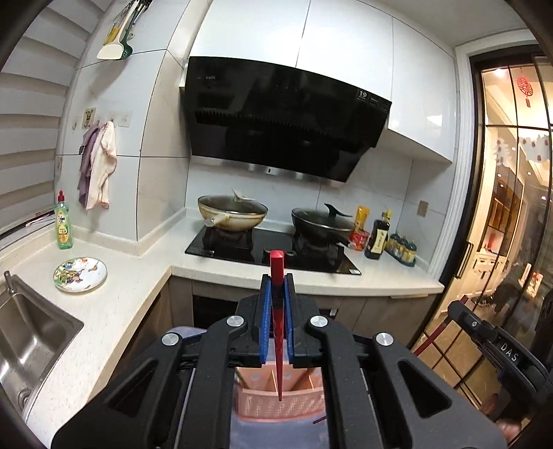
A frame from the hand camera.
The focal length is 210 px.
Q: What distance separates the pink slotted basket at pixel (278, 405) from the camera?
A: Looks like 26.3 centimeters.
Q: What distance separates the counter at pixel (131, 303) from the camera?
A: Looks like 43.6 centimeters.
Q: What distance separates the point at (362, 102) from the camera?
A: Looks like 74.9 centimeters.
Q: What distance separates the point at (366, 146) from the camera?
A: Looks like 93.1 centimeters.
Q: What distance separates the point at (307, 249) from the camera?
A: Looks like 102.5 centimeters.
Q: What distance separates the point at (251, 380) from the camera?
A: Looks like 30.6 centimeters.
